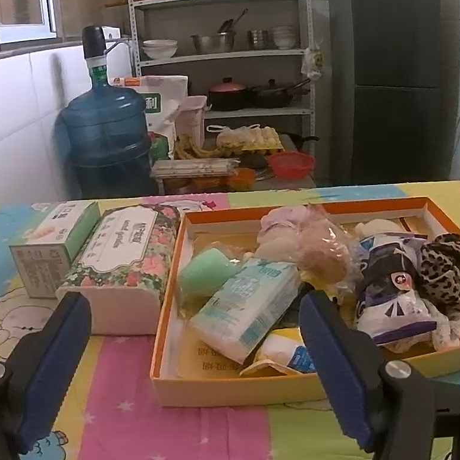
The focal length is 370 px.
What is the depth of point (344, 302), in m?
0.271
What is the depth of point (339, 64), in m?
1.911
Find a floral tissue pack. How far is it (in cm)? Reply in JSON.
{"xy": [126, 260], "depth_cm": 28.6}
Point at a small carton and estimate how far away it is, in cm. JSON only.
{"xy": [55, 246], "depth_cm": 30.7}
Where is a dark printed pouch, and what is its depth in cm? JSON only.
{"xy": [396, 281], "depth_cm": 23.3}
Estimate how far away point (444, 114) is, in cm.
179.9
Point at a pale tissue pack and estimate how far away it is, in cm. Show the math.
Location: (247, 305)
Opposite edges: (211, 348), (285, 261)
Apparent span = √((285 - 211)² + (348 - 261)²) = 114 px
Real span ≈ 8.1 cm
Distance from the camera = focal length × real span / apparent span = 370 × 8.1 / 114 = 26.3 cm
